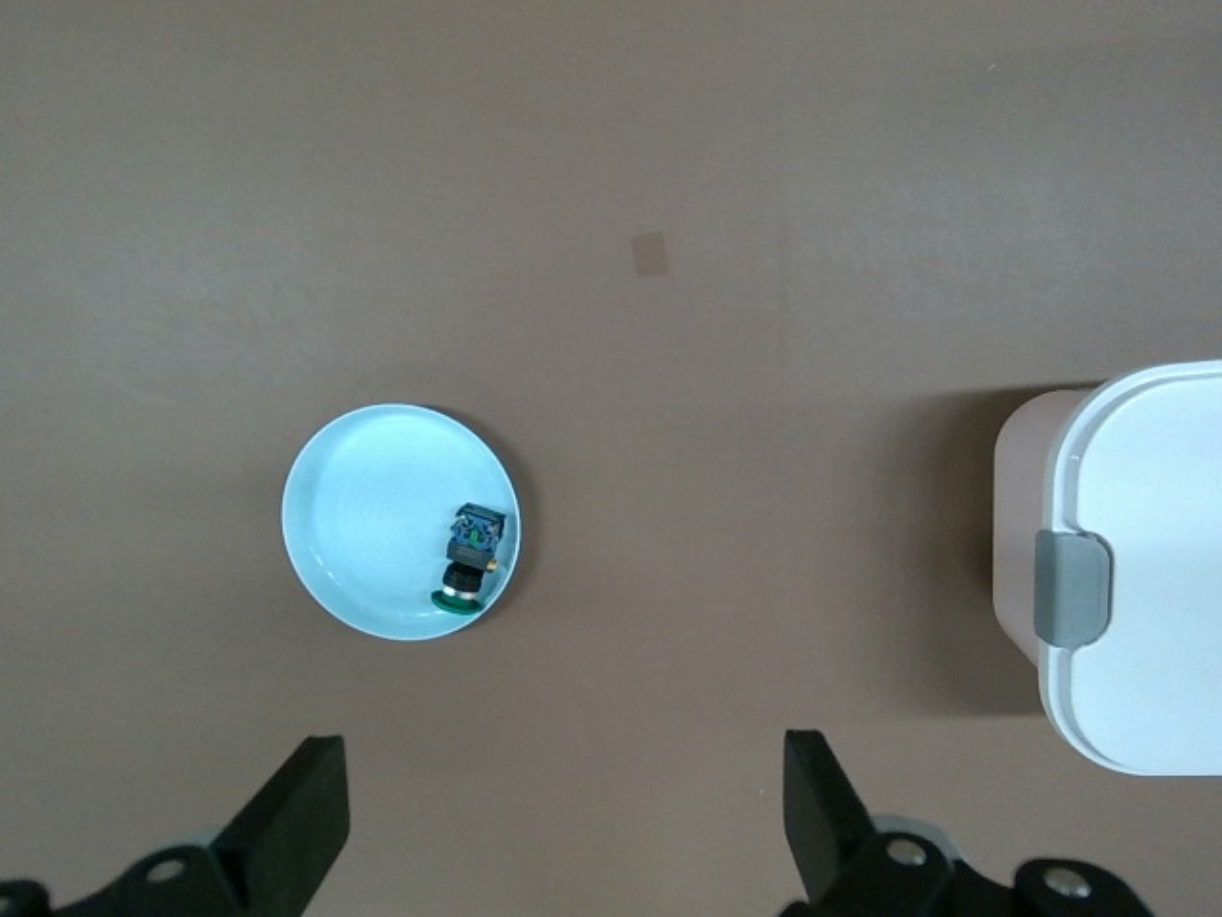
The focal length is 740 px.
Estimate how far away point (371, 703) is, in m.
0.608
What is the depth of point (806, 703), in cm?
58.5
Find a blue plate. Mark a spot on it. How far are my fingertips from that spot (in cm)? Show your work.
Where the fingertips would meet: pixel (570, 746), depth ~ 16.4 cm
Blue plate: pixel (379, 482), depth ~ 57.4 cm
Forward = object depth - fingertip depth = 57.4 - 16.4 = 41.0 cm
Right of the fingertips ~ -17.5 cm
Down from the fingertips ~ -5.0 cm
Straight-line distance = sqrt(forward**2 + right**2 + down**2) = sqrt(41.0**2 + (-17.5)**2 + (-5.0)**2) = 44.9 cm
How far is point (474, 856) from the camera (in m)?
0.625
